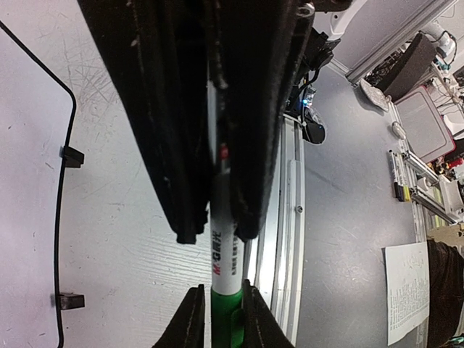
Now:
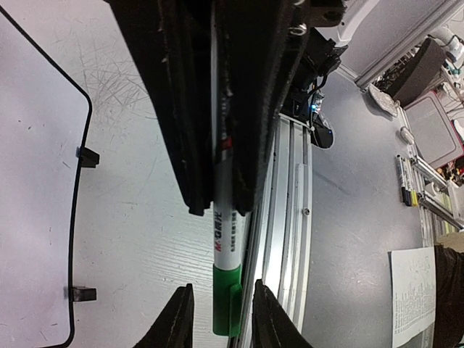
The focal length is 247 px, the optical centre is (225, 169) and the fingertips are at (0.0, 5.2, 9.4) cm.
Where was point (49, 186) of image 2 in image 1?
[32, 189]
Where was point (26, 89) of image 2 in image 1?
[6, 86]
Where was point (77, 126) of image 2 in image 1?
[60, 124]
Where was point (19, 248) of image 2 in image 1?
[1, 256]
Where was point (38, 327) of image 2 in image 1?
[25, 338]
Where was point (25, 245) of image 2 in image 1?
[7, 252]
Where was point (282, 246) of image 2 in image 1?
[275, 244]
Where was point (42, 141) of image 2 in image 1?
[23, 141]
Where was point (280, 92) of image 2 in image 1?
[286, 85]
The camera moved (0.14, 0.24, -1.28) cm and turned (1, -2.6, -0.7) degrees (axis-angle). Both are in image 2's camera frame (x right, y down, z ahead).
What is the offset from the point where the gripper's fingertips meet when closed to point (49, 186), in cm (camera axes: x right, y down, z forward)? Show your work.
In image 1: (32, 189)
Lens distortion: too large to triangulate
Estimated depth ≈ 20.4 cm
Right of the camera ≈ -17.6 cm
Down from the camera ≈ 1.7 cm
From the fingertips = (right, down, depth) - fingertips = (-17.6, 1.7, 20.4) - (0.0, 5.2, 9.4) = (-17.6, -3.5, 11.0) cm
Between the fingers? no
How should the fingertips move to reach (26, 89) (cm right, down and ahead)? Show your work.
In image 1: (6, 86)
Lens distortion: too large to triangulate
Estimated depth ≈ 18.0 cm
Right of the camera ≈ -19.7 cm
Down from the camera ≈ -7.9 cm
From the fingertips = (right, down, depth) - fingertips = (-19.7, -7.9, 18.0) - (0.0, 5.2, 9.4) = (-19.7, -13.1, 8.6) cm
Between the fingers? no
